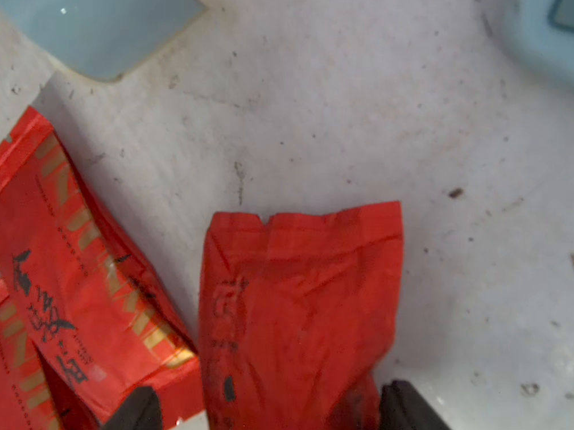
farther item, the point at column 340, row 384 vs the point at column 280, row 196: The point at column 280, row 196
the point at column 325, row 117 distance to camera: 104 mm
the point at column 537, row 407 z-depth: 103 mm
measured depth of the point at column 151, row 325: 119 mm
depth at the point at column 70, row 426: 145 mm
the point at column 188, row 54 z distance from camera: 111 mm
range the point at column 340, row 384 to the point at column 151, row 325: 62 mm
